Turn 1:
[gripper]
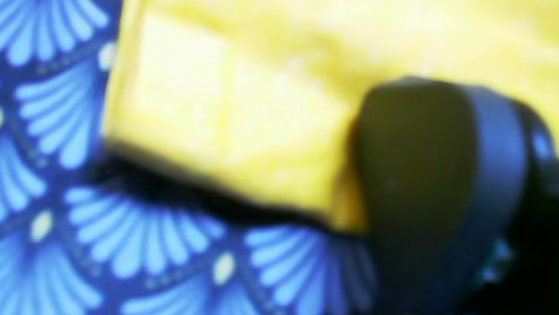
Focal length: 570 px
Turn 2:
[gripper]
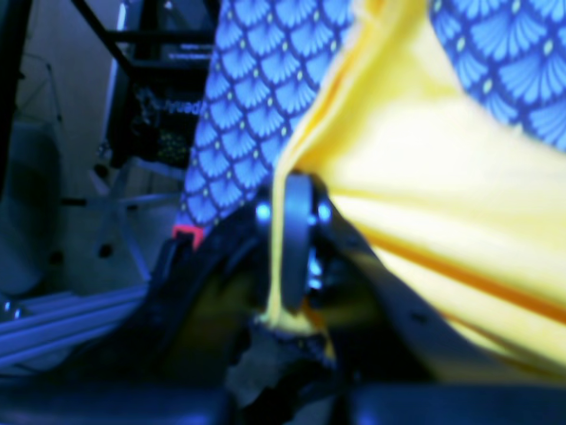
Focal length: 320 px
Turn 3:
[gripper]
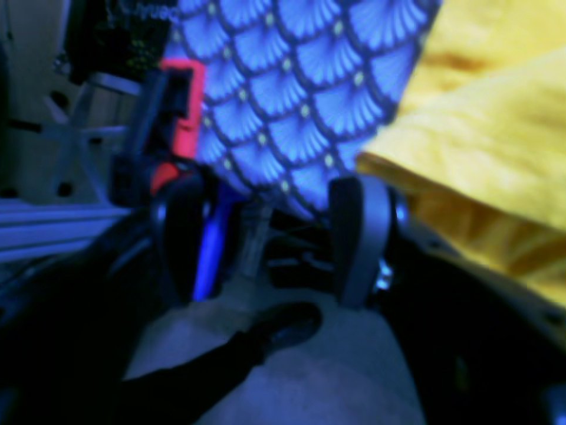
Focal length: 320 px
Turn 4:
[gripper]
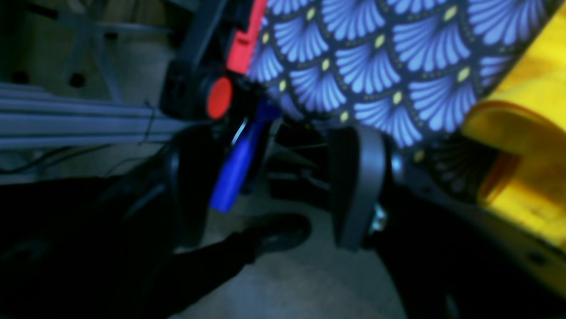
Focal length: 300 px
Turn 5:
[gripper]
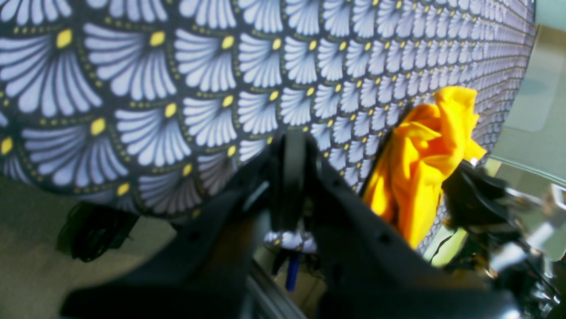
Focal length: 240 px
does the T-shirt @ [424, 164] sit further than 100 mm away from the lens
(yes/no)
yes

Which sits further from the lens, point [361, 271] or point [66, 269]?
point [66, 269]

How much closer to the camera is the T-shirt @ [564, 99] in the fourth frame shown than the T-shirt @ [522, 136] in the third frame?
28 mm

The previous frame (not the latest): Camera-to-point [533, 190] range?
111 mm

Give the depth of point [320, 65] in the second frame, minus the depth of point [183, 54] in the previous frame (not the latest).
78 mm

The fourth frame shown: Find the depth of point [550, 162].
105 mm

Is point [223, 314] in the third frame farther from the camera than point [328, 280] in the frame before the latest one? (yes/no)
yes

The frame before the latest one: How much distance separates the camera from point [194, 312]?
1180 mm

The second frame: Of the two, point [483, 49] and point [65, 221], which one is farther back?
point [65, 221]

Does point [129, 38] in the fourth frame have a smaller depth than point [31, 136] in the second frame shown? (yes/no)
no

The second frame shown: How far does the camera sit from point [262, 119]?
241 mm

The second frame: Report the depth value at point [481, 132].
159 mm

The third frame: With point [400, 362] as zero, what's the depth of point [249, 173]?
-697 mm

